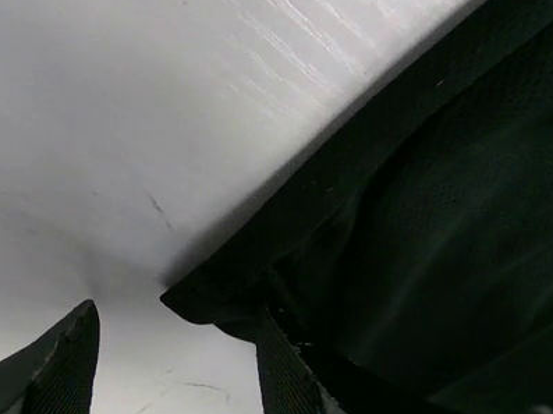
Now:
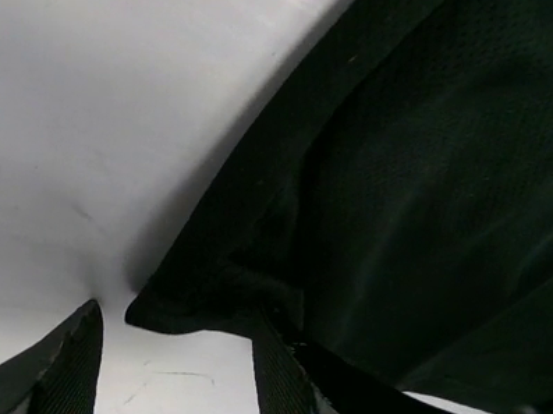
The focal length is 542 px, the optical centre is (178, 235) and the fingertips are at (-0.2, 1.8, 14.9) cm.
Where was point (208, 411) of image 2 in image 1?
out of view
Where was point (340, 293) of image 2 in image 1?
[373, 312]
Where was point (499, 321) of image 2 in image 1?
[507, 358]
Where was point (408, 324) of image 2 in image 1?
[425, 352]
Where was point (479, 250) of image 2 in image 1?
[503, 282]
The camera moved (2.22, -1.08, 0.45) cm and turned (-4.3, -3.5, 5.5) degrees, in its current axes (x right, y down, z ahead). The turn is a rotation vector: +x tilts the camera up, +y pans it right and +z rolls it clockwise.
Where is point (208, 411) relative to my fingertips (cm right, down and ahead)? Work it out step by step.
In image 1: out of view, so can't triangulate
Depth by eye ≈ 21.4 cm
Right of the camera ≈ 1.2 cm
Down from the camera ≈ 7.1 cm
From the fingertips = (right, down, depth) − fingertips = (1.2, 7.1, 21.4) − (-0.2, 1.8, 14.9) = (1.4, 5.3, 6.5) cm
Between the fingers? no
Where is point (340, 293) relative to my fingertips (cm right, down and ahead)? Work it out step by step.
In image 1: (373, 312)
Lens distortion: small
Without the rotation = (373, 312) rotated by (4.3, 3.5, -5.5) degrees = (415, 251)
Disparity in x = 415 − 340 = 75 px
Pixels from centre = 415 − 178 = 237 px
Depth = (focal length × move right − pixels from centre × move ahead) / disparity = (542 × 2.22 − 237 × 0.45) / 75 = (1203.24 − 106.65) / 75 = 1096.59 / 75 = 14.6 cm
Right of the camera = (x − centre x) × depth / focal length = (340 − 178) × 14.6 / 542 = 4.4 cm
Down from the camera = (y − centre y) × depth / focal length = (293 − 235) × 14.6 / 542 = 1.6 cm
From the fingertips = (right, down, depth) − fingertips = (4.4, 1.6, 14.6) − (-0.2, 1.8, 14.9) = (4.6, -0.2, -0.3) cm
Between the fingers? maybe
